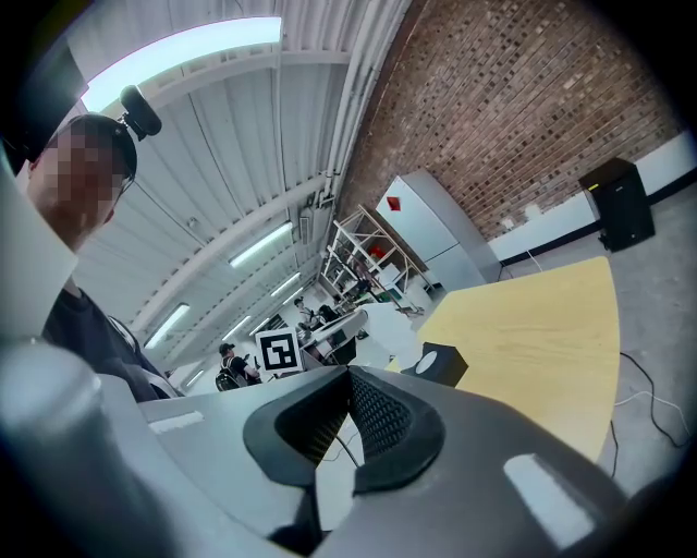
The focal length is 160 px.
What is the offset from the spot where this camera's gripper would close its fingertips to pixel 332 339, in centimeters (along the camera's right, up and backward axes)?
(-1.9, -4.0, -14.9)

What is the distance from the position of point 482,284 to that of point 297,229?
3.621m

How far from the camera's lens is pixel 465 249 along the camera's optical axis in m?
1.342

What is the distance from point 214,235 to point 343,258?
228.4 centimetres

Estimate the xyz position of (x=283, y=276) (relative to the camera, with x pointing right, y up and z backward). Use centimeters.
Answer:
(-183.3, 14.6, -446.4)

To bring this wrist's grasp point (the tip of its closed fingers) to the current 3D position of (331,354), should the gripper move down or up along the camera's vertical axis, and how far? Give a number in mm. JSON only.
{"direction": "down", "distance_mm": 74}

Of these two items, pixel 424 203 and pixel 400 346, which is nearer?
pixel 400 346

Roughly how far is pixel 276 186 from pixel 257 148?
0.744 metres

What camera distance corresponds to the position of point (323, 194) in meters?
2.678

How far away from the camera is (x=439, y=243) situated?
4.874 ft

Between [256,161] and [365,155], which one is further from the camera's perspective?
[365,155]

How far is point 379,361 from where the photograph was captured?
2221 mm

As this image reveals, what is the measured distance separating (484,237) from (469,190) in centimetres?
56.1

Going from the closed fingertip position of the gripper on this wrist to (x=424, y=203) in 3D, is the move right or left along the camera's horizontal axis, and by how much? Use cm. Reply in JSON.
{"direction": "right", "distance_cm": 69.3}

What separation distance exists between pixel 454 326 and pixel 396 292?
7.552 feet

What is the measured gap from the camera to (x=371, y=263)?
8.254 ft

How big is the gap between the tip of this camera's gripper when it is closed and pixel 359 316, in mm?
178

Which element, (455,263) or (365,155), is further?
(365,155)

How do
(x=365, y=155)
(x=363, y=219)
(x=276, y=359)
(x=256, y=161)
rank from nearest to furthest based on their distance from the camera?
(x=276, y=359) < (x=256, y=161) < (x=365, y=155) < (x=363, y=219)

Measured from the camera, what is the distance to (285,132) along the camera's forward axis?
1485 mm

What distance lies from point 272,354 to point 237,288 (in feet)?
13.733

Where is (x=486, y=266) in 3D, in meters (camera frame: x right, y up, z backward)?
(1.392, 0.152, -1.384)

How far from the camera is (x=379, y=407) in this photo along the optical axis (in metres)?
0.083

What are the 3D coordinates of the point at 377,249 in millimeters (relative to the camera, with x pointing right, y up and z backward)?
(481, 545, -2716)

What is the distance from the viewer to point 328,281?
4.547 m

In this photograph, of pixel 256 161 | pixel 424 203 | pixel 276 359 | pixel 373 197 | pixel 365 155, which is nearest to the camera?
pixel 276 359

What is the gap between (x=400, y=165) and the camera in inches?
70.01
